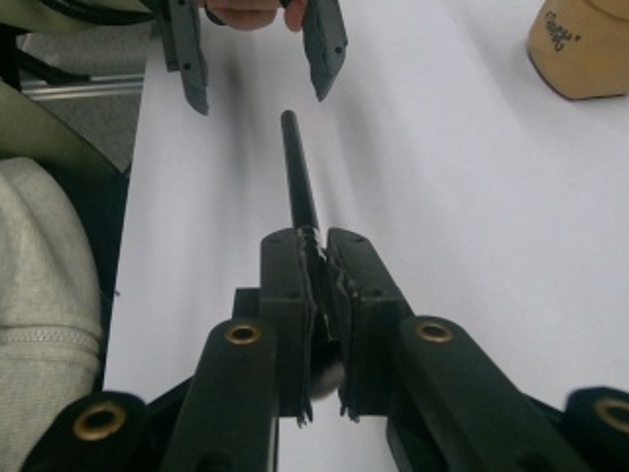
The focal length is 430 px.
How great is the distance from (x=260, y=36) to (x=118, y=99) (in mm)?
927

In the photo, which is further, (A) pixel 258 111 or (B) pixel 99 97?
(B) pixel 99 97

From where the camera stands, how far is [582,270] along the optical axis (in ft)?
0.790

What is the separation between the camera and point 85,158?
39.0cm

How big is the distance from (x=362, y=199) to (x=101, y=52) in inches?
48.97

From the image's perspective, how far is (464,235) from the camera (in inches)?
9.79

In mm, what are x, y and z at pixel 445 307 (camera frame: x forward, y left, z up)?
(225, -66, -37)

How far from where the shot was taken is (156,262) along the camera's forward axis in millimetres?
228

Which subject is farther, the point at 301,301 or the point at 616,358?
the point at 616,358

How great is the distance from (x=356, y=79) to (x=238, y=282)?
6.97 inches

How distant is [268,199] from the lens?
25.4 cm

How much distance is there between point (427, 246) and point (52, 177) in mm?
299

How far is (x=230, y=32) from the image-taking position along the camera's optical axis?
13.19 inches

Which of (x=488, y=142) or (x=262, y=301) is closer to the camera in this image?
(x=262, y=301)

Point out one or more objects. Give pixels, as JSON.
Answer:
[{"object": "pen", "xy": [297, 172]}]

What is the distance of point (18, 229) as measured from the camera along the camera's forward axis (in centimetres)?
24.3

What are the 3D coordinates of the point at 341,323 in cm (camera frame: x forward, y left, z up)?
(8.6, -0.5, -1.8)

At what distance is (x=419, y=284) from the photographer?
9.10 inches
